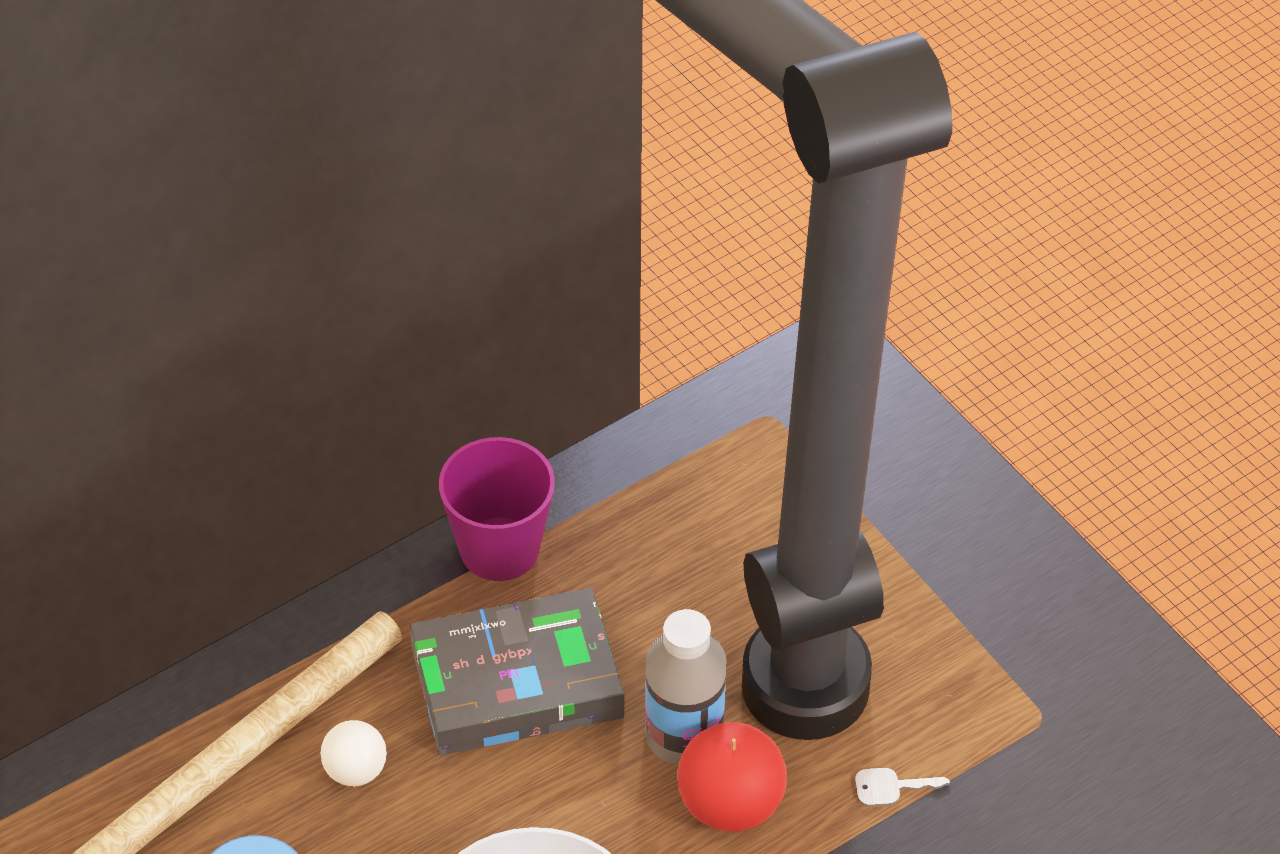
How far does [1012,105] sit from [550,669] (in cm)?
167.4

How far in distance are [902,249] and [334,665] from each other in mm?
1502

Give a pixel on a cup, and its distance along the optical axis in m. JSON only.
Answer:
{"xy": [497, 505], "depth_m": 2.366}

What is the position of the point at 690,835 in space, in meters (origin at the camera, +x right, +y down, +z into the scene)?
(0.033, 0.266, 2.217)

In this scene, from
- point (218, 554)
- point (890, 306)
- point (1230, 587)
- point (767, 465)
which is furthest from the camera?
point (890, 306)

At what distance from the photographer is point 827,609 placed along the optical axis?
7.113 feet

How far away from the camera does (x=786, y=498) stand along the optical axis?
210.4 cm

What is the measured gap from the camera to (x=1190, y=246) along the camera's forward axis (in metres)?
3.65

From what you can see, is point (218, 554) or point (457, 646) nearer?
point (457, 646)

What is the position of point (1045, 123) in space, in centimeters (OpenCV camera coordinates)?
(44.8, -33.5, 376.6)

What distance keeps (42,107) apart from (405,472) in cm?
63.5

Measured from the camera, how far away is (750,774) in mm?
2175

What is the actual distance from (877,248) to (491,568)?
53.7cm

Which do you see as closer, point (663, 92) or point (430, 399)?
point (430, 399)

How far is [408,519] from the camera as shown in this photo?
112.93 inches

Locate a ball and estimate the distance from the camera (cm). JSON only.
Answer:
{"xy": [353, 753], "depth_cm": 220.9}

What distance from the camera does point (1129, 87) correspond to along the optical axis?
3.80 metres

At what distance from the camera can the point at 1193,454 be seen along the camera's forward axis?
347.5cm

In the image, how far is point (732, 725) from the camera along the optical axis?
220.0 cm
